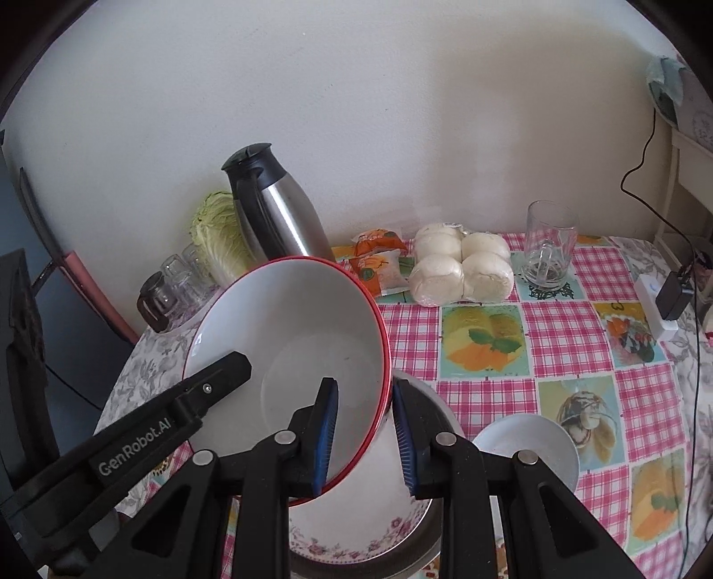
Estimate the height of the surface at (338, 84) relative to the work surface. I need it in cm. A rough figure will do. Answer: Around 32 centimetres
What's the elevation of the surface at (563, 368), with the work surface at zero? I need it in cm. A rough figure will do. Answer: Around 0 centimetres
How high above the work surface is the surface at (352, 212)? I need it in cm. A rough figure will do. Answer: Around 5 centimetres
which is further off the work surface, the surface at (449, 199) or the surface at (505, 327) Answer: The surface at (449, 199)
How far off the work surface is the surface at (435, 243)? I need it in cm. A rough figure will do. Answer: Around 7 centimetres
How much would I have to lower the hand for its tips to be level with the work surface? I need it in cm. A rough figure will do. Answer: Around 19 centimetres
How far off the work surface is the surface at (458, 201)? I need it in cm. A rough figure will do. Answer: Around 5 centimetres
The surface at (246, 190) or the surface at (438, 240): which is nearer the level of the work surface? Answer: The surface at (438, 240)
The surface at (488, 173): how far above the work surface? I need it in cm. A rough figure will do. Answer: Around 11 centimetres
